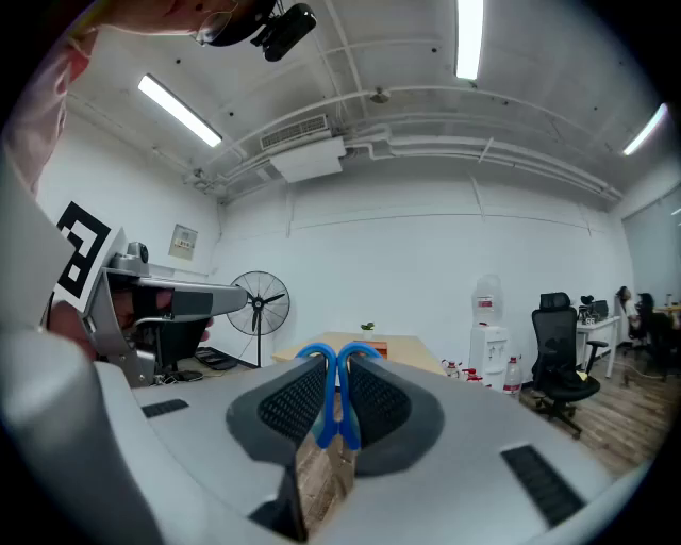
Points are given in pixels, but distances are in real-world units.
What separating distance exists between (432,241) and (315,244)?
1.394 metres

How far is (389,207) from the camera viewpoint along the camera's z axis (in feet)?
6.016

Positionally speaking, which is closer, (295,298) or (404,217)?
(404,217)

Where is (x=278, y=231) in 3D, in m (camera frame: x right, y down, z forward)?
(-0.903, -0.612, 2.219)

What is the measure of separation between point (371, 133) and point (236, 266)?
8.727 ft

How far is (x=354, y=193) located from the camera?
2005 mm

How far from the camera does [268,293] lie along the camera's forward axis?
5.847 ft

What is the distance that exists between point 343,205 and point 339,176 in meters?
0.544

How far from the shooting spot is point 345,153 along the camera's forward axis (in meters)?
1.629

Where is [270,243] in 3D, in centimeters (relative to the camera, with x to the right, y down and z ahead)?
(-101.4, -44.2, 222.1)

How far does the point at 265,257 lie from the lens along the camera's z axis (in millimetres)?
2203

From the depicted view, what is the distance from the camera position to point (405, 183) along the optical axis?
1833 mm

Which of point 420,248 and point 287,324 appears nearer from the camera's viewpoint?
point 420,248

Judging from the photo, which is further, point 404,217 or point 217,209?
point 217,209

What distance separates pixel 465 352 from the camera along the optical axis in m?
1.316

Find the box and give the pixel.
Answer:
[377,346]

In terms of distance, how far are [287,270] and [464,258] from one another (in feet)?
6.954

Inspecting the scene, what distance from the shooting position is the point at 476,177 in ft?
5.144
